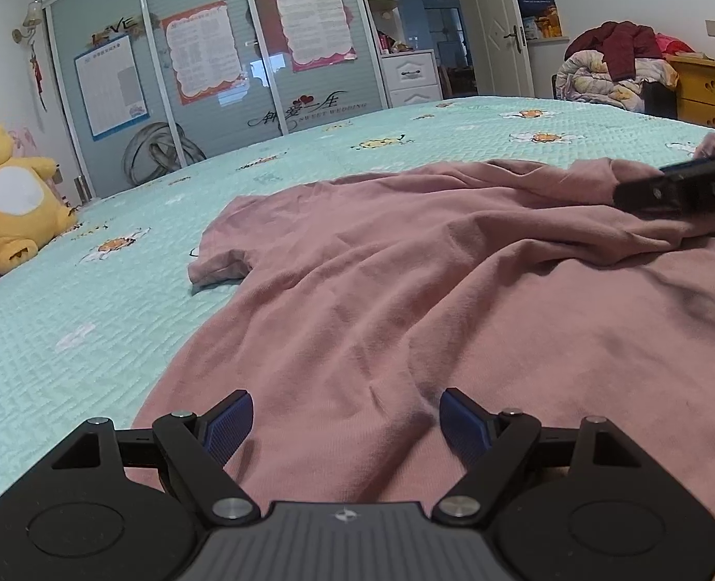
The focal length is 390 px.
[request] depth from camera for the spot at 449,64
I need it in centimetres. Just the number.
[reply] 459.5
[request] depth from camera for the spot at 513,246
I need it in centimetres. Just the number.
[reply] 20.2
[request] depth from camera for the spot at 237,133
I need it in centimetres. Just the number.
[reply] 221.1
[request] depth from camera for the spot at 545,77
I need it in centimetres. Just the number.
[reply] 227.7
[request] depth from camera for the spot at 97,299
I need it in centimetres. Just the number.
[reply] 36.3
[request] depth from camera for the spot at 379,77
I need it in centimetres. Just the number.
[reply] 224.5
